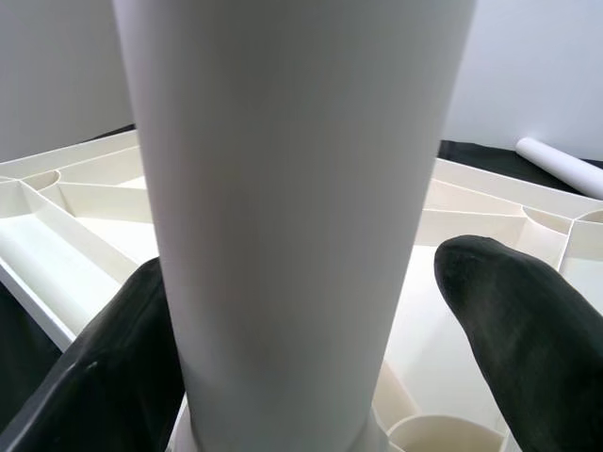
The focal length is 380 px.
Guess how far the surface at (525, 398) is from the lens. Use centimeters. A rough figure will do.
7
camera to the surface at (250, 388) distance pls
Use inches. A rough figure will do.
2
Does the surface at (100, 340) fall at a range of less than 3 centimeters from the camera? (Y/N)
N
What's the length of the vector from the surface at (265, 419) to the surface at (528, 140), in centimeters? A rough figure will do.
55
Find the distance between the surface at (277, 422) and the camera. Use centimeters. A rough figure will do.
6
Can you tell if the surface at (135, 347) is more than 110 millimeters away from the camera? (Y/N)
N
